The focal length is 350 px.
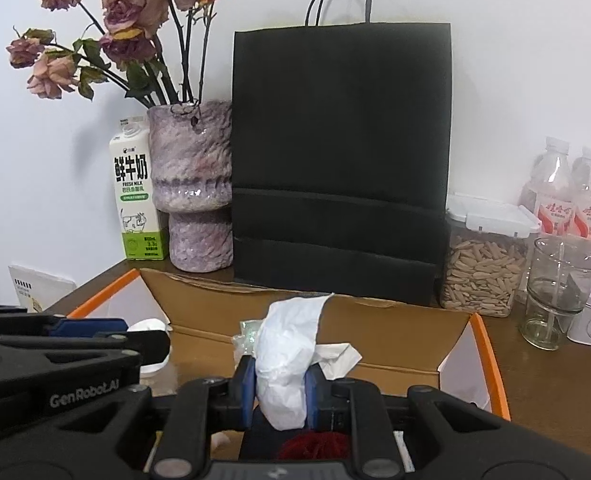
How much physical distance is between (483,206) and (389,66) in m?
0.199

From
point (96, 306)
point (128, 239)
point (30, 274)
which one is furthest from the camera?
point (30, 274)

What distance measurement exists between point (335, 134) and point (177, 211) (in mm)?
232

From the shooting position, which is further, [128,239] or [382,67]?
[128,239]

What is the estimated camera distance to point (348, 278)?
0.424m

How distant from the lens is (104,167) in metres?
0.653

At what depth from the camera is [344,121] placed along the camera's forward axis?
0.373m

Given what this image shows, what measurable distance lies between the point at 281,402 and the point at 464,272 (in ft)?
1.093

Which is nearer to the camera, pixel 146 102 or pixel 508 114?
pixel 508 114

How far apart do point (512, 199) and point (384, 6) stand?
32.0 cm

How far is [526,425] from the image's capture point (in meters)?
0.224

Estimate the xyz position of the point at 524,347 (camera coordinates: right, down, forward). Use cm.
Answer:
(26.0, 11.2, 32.5)

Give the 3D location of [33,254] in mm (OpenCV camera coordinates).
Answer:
(-791, 19, 863)

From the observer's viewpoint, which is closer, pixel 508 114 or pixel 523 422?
pixel 523 422

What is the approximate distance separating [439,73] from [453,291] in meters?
0.248

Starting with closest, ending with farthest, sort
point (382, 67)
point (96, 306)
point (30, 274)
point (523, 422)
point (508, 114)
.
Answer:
point (523, 422)
point (96, 306)
point (382, 67)
point (508, 114)
point (30, 274)

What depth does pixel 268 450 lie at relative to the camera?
0.628 feet

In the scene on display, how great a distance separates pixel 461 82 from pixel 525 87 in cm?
9.3

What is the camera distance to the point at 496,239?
0.355 meters

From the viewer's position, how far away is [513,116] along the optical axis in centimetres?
39.6

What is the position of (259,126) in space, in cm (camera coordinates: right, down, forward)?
(-4.1, -13.6, 40.5)

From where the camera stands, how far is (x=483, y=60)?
15.12 inches

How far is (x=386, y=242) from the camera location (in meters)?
0.395
